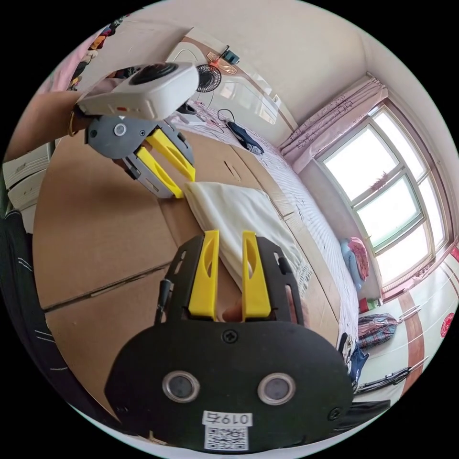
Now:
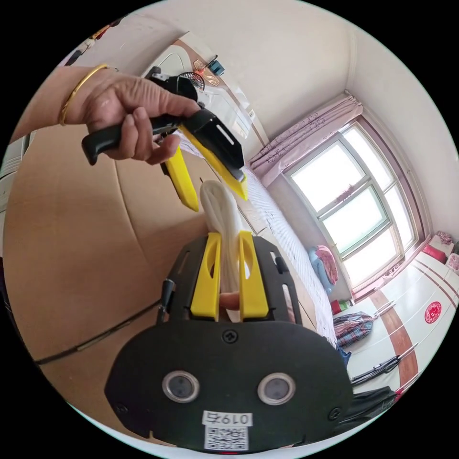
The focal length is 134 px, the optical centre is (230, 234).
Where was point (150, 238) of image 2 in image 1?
[172, 211]
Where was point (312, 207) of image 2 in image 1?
[346, 196]
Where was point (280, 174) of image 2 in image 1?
[312, 160]
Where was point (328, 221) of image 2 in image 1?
[362, 211]
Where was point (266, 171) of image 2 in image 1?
[297, 157]
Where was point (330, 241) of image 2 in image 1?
[363, 233]
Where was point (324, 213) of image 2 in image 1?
[358, 202]
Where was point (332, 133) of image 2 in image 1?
[361, 116]
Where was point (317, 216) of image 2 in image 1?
[351, 206]
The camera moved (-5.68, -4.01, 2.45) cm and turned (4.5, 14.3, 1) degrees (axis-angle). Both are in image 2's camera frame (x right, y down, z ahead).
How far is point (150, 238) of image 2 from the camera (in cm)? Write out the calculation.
In image 1: (172, 211)
Lens distortion: too large to triangulate
Estimated depth ≈ 25.8 cm
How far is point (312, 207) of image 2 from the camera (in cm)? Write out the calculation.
In image 1: (346, 196)
Lens distortion: too large to triangulate
Estimated depth ≈ 282.2 cm
